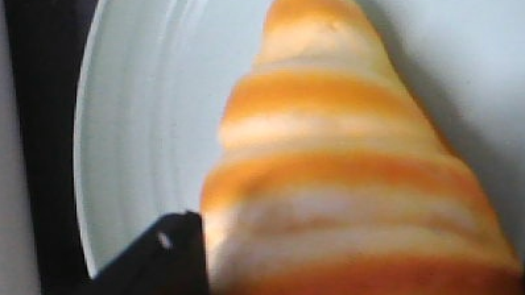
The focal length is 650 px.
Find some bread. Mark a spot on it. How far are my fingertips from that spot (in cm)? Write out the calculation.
Where the fingertips would meet: pixel (368, 258), depth: about 11.7 cm
Bread: pixel (363, 264), depth: about 11.5 cm
Ahead = object depth - fingertip depth = 11.5 - 11.7 = -0.2 cm
Right of the fingertips: about -0.1 cm
Down from the fingertips: about 0.1 cm
Straight-line distance = sqrt(ahead^2 + right^2 + down^2) = sqrt((-0.2)^2 + (-0.1)^2 + 0.1^2) = 0.2 cm
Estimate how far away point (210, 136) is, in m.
0.215
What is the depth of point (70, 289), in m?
0.244
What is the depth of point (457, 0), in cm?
17.8
